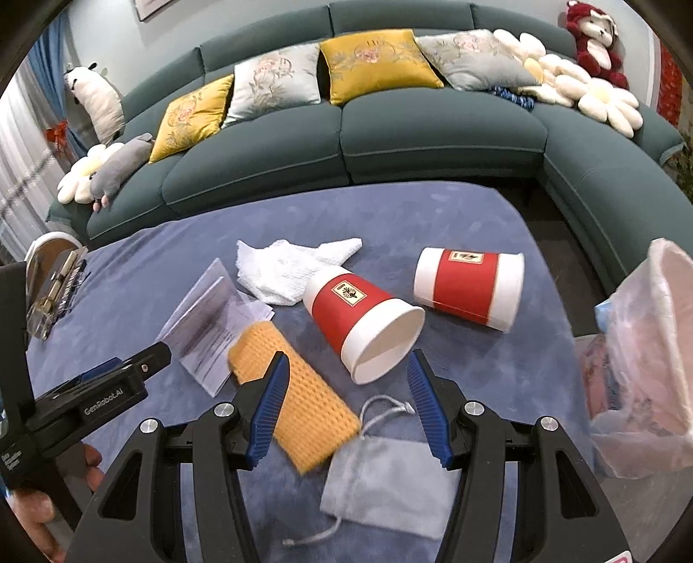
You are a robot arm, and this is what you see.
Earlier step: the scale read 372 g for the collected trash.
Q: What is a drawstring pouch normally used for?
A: It is normally used for storing or carrying small items.
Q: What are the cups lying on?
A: They are lying on a table covered with a blue-grey cloth.
Q: Estimate depth: the surface at (375, 417). Use m.
A: Around 0.194 m.
Q: Which is more close to camera, the teal curved sofa at (433, 130) or the grey drawstring pouch at (386, 490)?
A: The grey drawstring pouch is closer.
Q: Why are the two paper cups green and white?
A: They aren't green and white; the two paper cups are red and white.
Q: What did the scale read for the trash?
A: The scale read 372 g.
